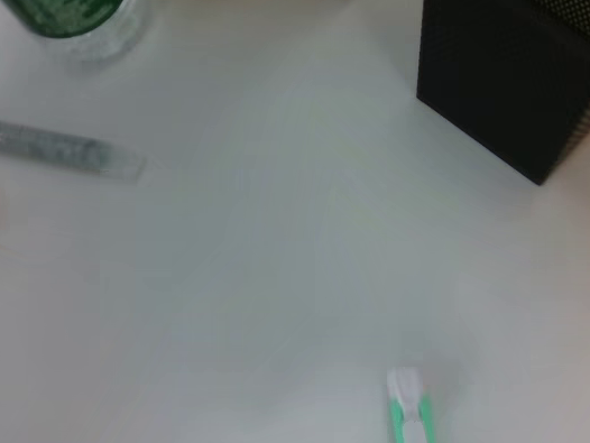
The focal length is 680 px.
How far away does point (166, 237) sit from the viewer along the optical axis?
31.4cm

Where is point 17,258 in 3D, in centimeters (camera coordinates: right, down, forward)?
(-12.8, 1.7, 32.1)

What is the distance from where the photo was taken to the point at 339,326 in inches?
11.41

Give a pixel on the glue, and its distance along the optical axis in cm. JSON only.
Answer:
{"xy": [47, 145], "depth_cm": 32.5}

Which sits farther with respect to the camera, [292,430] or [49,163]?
[49,163]

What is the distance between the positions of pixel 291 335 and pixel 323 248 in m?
0.04

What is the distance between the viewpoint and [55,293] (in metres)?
0.31

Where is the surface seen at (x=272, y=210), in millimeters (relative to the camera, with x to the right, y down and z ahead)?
(-11, -5, 310)

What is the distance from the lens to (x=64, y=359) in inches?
11.92

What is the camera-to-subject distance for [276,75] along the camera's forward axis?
0.33m

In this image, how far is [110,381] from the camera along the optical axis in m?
0.30

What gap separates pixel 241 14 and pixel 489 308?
188 mm

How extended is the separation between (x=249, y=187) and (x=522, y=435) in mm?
157

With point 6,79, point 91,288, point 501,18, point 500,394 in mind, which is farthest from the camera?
point 6,79

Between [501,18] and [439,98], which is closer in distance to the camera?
[501,18]

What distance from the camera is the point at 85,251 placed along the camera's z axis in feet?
1.04

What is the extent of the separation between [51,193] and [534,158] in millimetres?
220

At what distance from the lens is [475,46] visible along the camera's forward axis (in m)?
0.24
